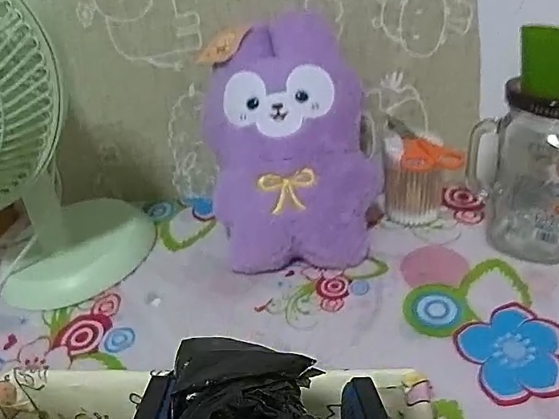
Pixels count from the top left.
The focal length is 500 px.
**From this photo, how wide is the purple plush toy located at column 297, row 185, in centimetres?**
roughly 11.8 centimetres

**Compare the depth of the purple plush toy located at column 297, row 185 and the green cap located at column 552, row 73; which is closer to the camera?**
the green cap

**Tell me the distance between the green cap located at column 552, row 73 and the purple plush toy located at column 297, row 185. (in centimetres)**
roughly 21.2 centimetres

